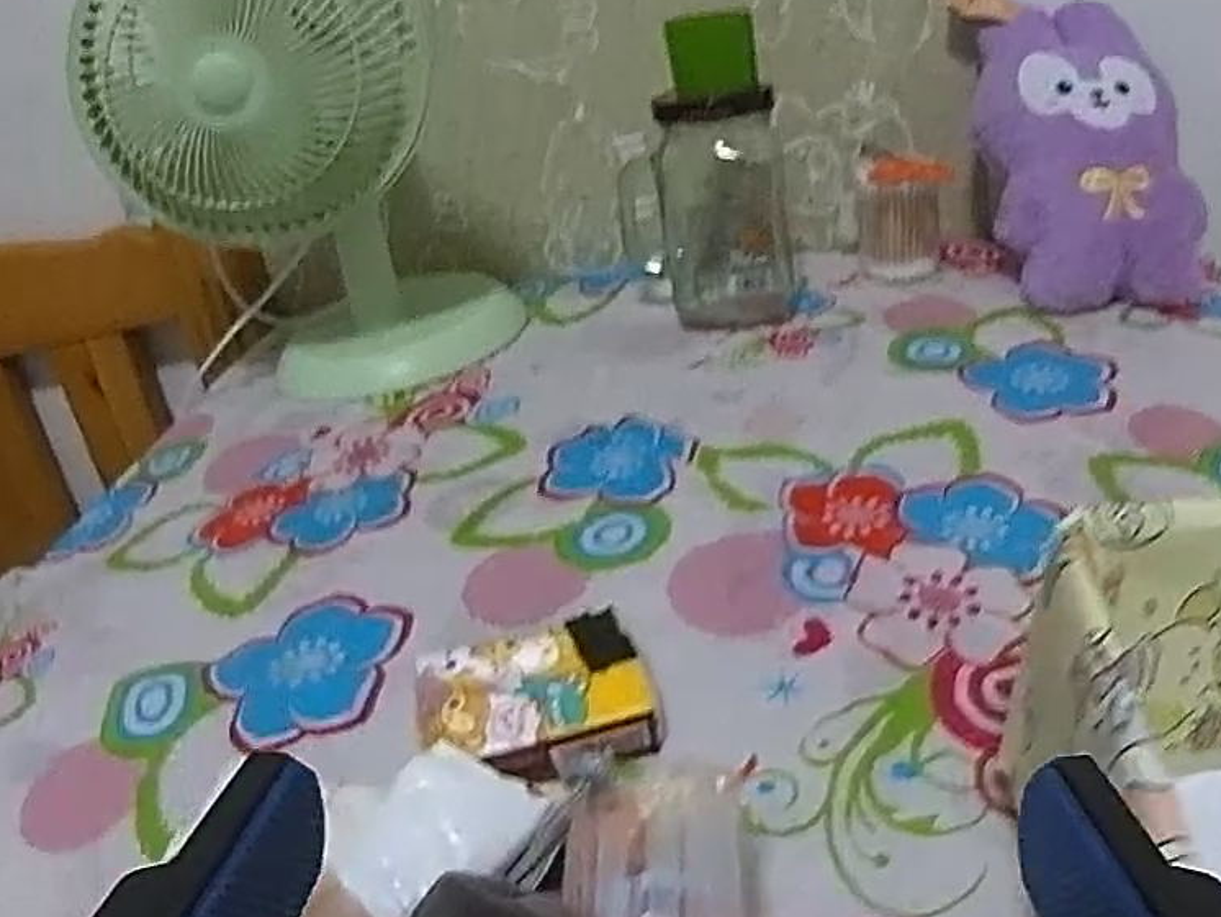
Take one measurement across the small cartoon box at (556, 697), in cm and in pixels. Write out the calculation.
True size ≈ 7.3 cm
Endpoints: (417, 730), (647, 676)
Size in the image = √((647 − 417)² + (730 − 676)²) = 236 px
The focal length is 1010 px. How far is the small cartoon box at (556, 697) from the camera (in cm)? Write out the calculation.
Distance = focal length × true size / size in the image = 1010 × 7.3 / 236 = 31.2 cm
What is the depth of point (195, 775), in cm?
32.3
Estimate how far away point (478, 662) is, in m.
0.322
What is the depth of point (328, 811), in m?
0.267
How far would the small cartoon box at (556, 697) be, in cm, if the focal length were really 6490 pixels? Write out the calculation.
Distance = focal length × true size / size in the image = 6490 × 7.3 / 236 = 200.8 cm
